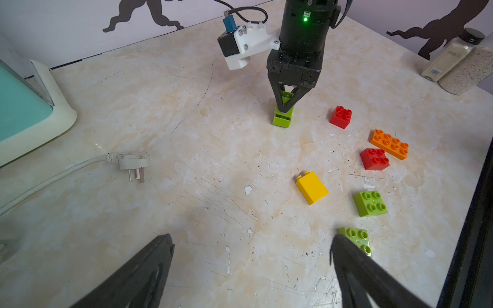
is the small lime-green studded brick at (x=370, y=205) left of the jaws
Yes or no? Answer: no
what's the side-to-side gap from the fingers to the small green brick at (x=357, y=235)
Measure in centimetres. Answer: 14.7 to the right
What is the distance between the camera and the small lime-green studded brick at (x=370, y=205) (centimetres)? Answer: 25.0
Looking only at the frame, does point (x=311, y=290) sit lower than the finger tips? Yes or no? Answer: yes
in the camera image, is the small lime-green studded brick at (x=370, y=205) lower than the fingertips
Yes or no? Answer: no
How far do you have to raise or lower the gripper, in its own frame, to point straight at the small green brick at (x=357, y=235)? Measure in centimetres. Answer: 11.6 down
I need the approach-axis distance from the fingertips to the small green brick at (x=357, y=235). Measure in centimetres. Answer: 9.4
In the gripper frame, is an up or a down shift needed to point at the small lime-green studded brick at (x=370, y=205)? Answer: down
